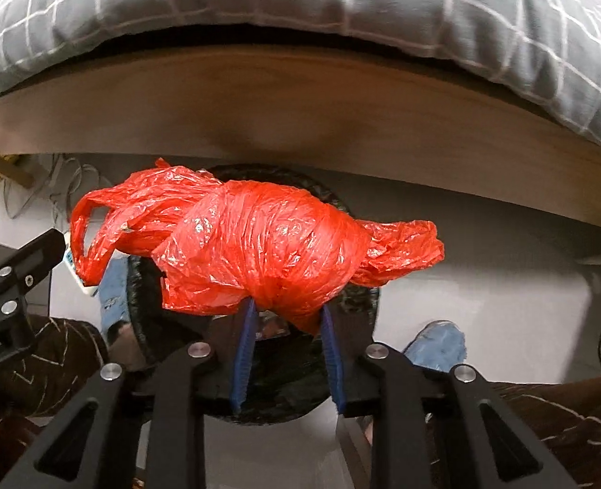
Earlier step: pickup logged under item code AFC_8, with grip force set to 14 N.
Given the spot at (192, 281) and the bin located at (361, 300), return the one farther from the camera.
the bin located at (361, 300)
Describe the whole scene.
A black gripper with blue-edged jaws holds a bunched-up red plastic bag over a round bin lined with black plastic. Behind it is a wooden panel with grey checked bedding on top. Someone in dark patterned clothing and blue footwear is partly visible at the lower sides, on a pale floor.
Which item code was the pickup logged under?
AFC_8
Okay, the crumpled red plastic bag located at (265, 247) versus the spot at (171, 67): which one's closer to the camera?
the crumpled red plastic bag located at (265, 247)
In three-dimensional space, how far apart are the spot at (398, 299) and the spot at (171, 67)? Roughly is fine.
51 cm
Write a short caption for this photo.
A gripper holds a crumpled red plastic bag above a black-lined bin beside a bed.
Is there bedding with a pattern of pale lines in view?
Yes, the grey fabric along the top has pale lines crossing it.
